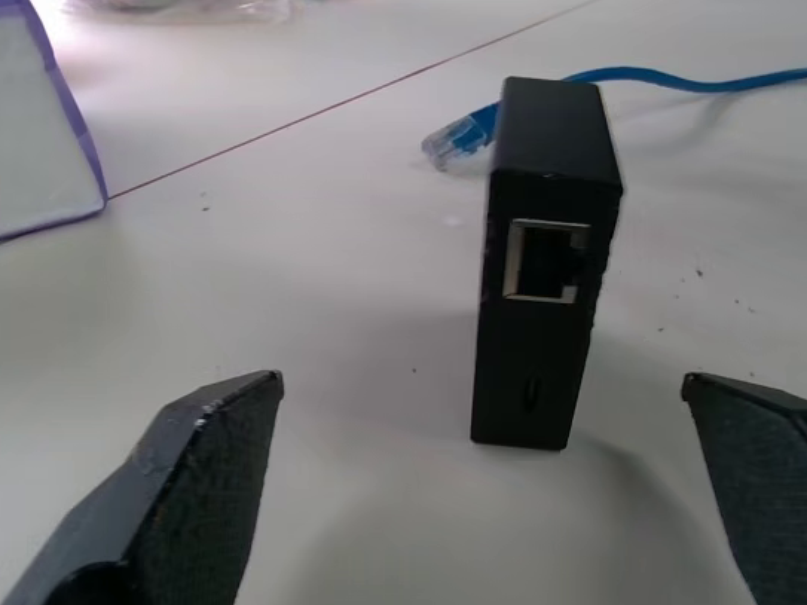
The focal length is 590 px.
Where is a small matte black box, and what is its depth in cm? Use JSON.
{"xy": [556, 189], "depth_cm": 8.2}
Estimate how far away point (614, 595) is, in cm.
8.9
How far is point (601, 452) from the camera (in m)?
0.11
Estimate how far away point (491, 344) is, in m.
0.10
